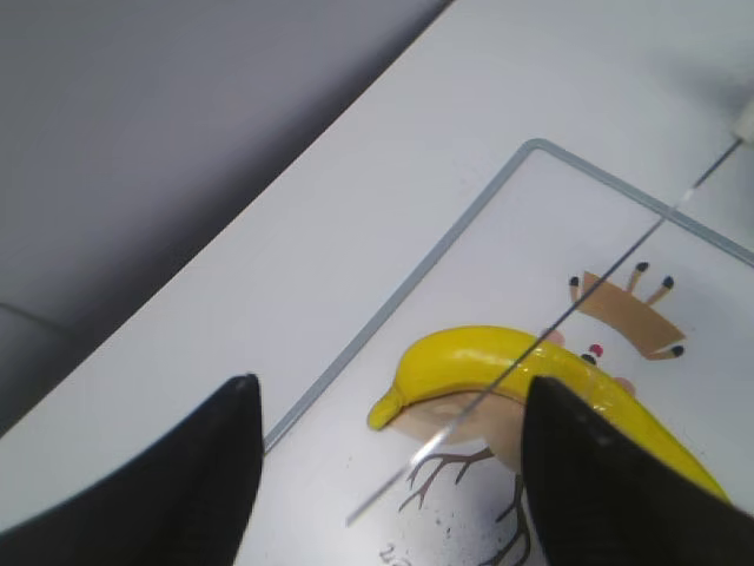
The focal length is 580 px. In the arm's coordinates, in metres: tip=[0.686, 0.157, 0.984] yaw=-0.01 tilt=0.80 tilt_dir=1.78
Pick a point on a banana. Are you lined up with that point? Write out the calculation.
Banana: at (464, 359)
Going straight down, the gripper lands at: (468, 484)
Error right in the picture ≈ 0.002 m
Error up in the picture ≈ 0.061 m
Picture right, in the arm's axes = (cos(yaw), sin(yaw)) = (cos(-0.01), sin(-0.01)) = (1.000, -0.010)
Picture up, in the arm's axes = (-sin(yaw), cos(yaw)) = (0.010, 1.000)
Move = error right × picture right + error up × picture up = 0.002 × (1.000, -0.010) + 0.061 × (0.010, 1.000) = (0.003, 0.061) m
New position = tip + move = (0.686, 0.157) + (0.003, 0.061) = (0.689, 0.218) m
Distance to move = √(0.003² + 0.061²) = 0.061 m
Lined up (within 0.02 m)? 0.061 ≥ 0.02, so no
